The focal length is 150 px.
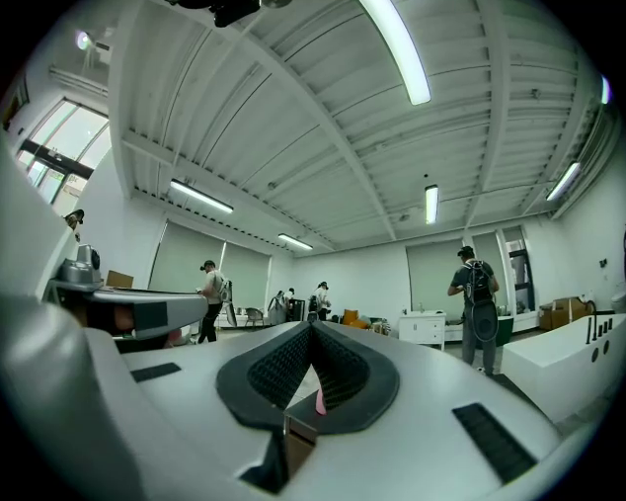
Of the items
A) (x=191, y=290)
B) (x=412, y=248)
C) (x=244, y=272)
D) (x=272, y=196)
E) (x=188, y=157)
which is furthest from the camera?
(x=244, y=272)

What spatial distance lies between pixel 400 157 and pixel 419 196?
1.029 metres

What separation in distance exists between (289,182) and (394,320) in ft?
13.286

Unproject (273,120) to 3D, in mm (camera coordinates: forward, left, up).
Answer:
(1275, 430, 1411)

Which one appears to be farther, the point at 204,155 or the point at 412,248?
the point at 412,248

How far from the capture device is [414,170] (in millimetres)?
1764

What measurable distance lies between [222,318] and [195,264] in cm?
161.6

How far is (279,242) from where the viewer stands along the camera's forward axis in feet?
16.455

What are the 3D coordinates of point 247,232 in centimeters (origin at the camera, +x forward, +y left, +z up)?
(431.4, 200.4, 54.1)

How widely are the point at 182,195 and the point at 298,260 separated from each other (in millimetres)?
4266

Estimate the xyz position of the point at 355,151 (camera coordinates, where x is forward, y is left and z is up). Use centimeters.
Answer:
(164.9, -54.7, 125.2)

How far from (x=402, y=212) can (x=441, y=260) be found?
1.899 meters

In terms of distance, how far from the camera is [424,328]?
255.9cm

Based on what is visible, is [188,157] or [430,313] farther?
[430,313]

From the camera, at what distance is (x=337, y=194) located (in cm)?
249.0

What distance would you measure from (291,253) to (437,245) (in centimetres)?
487.6

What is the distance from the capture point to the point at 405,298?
3.451m

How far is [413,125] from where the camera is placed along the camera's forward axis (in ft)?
3.850

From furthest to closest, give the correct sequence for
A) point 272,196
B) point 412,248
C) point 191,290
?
1. point 412,248
2. point 191,290
3. point 272,196

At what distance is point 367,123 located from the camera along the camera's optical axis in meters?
1.267

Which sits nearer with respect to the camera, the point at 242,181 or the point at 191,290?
the point at 242,181

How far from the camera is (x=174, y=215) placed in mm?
2900

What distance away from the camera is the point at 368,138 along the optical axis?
56.87 inches
